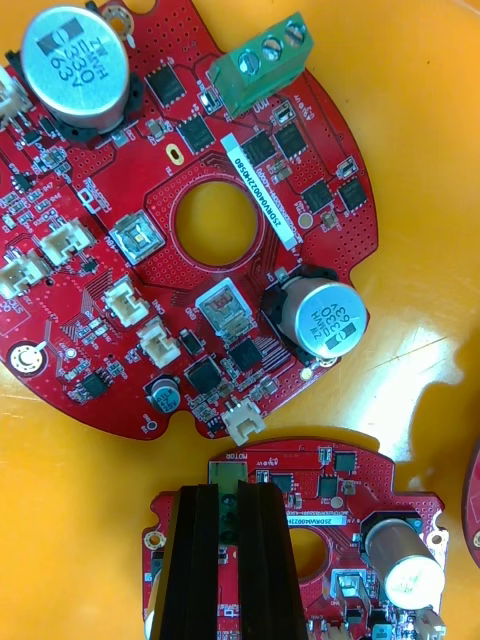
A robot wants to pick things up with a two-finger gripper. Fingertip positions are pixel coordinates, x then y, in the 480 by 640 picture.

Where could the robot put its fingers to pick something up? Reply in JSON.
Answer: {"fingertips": [[95, 341], [175, 277]]}

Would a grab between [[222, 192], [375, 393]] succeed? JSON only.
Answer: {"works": true}

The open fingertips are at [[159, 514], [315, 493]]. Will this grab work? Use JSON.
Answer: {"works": false, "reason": "misses"}

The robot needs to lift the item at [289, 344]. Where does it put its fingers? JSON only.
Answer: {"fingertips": [[261, 393], [351, 224]]}

